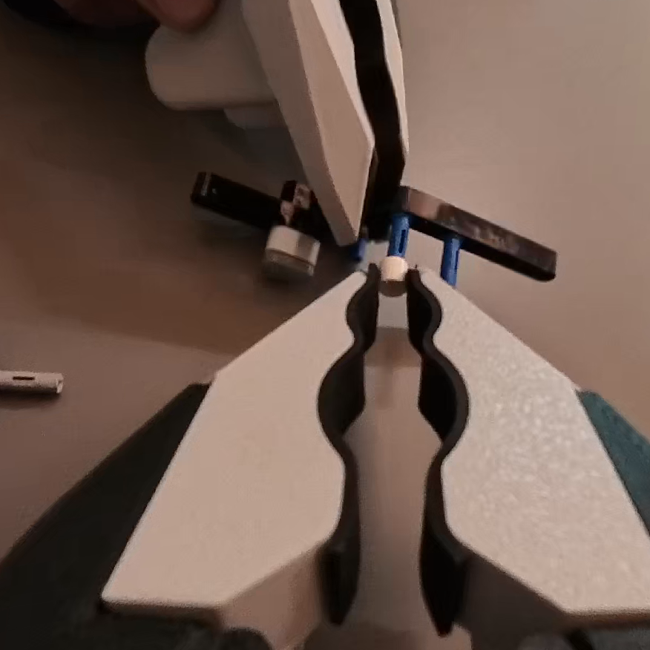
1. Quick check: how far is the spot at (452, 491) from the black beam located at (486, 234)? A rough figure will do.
10 centimeters
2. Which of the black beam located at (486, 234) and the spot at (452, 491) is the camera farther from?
the black beam located at (486, 234)
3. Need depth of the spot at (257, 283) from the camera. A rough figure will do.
18 centimeters
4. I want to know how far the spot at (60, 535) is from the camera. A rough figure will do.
8 centimeters
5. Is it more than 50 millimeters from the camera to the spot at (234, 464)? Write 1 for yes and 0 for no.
1
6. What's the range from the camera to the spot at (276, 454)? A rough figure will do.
8 centimeters
